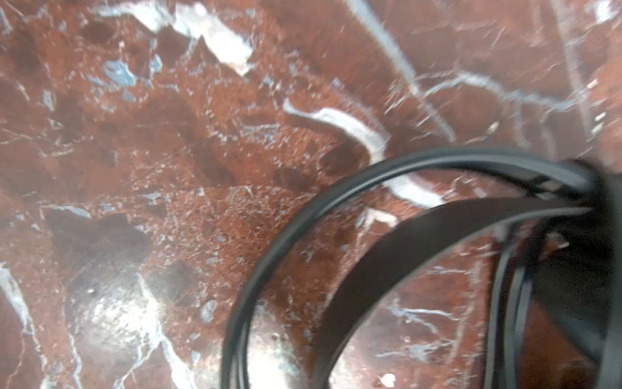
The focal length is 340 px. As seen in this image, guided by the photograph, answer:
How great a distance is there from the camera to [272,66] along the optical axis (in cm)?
14.1

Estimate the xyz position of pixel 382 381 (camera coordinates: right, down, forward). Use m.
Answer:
(0.033, 0.081, 0.153)

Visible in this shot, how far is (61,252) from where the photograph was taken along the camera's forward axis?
0.126 meters

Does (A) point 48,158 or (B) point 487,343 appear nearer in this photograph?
(A) point 48,158

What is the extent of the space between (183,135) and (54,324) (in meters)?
0.083

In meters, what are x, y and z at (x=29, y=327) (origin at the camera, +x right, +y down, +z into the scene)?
(-0.105, 0.047, 0.125)

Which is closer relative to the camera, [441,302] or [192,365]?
[192,365]

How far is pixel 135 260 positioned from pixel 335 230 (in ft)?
0.265

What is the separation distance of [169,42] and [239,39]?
0.086 ft

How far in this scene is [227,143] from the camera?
0.452 feet

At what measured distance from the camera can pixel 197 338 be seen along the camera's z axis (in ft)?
0.448

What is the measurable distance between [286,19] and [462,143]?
3.61 inches

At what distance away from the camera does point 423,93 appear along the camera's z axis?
154 mm

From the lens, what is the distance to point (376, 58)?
149 millimetres

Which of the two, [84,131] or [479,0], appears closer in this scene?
[84,131]

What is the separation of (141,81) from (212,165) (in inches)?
1.50

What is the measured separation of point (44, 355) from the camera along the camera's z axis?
126mm

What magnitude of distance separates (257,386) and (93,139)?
11.2 cm

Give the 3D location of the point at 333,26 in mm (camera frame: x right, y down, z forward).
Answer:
(9, -64, 145)

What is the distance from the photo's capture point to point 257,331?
141 mm

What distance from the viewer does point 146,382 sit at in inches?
5.23
